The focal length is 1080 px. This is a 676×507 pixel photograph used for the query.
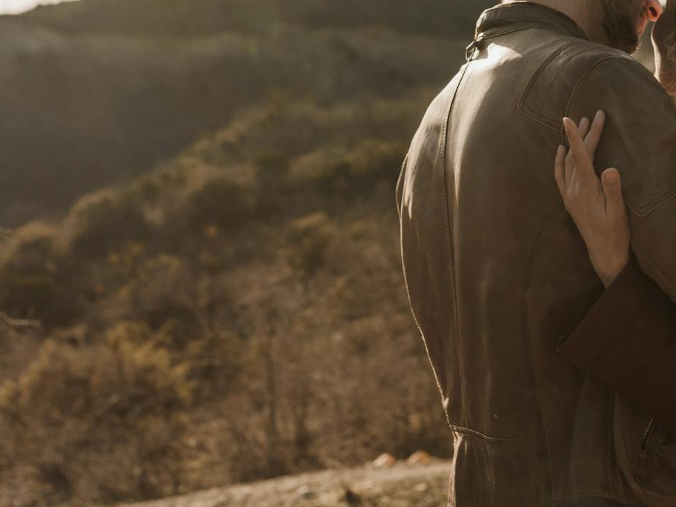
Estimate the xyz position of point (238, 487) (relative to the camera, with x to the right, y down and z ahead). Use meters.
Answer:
(-0.93, 2.20, 10.15)

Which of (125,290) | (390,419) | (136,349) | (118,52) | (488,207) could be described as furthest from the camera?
(118,52)

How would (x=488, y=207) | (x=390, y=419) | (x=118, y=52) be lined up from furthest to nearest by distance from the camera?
1. (x=118, y=52)
2. (x=390, y=419)
3. (x=488, y=207)

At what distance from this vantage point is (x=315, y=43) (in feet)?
170

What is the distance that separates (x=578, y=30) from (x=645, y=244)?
1.33ft

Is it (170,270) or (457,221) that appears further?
(170,270)

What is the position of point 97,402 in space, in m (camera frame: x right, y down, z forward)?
(-3.33, 2.09, 15.26)

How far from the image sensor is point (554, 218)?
1.58 meters

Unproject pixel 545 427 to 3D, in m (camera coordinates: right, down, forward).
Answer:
(0.31, 0.26, 1.58)

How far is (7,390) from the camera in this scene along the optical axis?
14.9 metres

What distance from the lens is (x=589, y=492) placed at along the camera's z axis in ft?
4.97

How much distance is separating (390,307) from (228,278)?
9.00 m

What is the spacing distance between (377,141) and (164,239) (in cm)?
784

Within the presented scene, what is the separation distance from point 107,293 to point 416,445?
17372mm

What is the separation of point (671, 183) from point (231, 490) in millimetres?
8858

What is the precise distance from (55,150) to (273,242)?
19.7 metres

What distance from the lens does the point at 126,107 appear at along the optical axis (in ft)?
153

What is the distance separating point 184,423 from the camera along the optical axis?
46.7 feet

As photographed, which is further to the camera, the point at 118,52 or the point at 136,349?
the point at 118,52

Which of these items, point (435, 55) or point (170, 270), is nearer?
point (170, 270)

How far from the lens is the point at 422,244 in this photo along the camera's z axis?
1809 millimetres

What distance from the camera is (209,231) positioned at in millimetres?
29884

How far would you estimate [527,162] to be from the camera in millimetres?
1595
